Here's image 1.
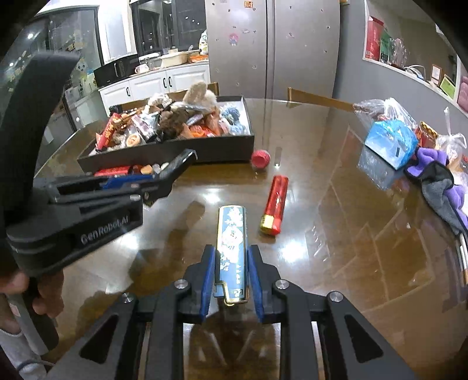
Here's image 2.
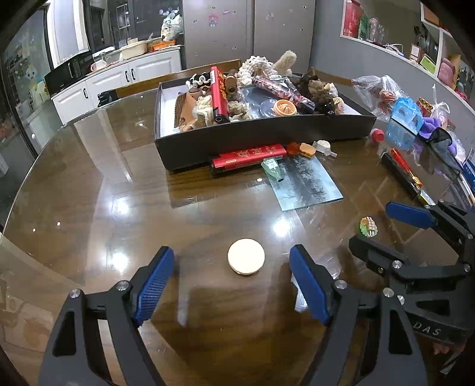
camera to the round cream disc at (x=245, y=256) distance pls 11.5 cm
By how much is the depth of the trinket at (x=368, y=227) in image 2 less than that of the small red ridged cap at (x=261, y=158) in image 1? 9.8 cm
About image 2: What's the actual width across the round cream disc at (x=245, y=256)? 2.5 cm
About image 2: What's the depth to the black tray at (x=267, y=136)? 17.6 cm
